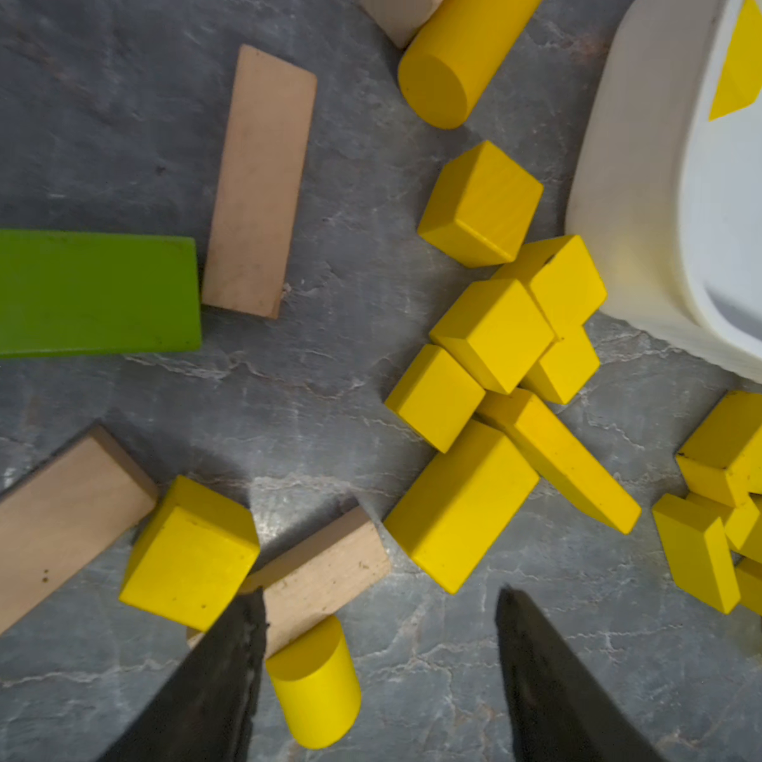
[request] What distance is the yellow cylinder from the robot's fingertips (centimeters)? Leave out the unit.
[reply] 7.9
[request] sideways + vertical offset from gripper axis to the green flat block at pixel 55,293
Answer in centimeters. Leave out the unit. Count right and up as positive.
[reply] -8.0, 5.6
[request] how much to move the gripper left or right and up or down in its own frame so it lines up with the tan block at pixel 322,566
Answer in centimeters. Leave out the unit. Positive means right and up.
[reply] -1.8, -4.6
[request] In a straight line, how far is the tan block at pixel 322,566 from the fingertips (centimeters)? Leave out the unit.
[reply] 7.2
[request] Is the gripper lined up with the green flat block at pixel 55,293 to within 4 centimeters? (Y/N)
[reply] N
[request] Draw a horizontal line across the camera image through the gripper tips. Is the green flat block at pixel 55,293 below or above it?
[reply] above
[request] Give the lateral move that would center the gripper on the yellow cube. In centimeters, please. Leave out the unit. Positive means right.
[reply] -5.4
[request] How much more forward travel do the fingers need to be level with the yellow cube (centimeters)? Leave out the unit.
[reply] 3.0
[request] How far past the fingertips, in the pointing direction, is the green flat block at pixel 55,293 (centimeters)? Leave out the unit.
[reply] 4.3
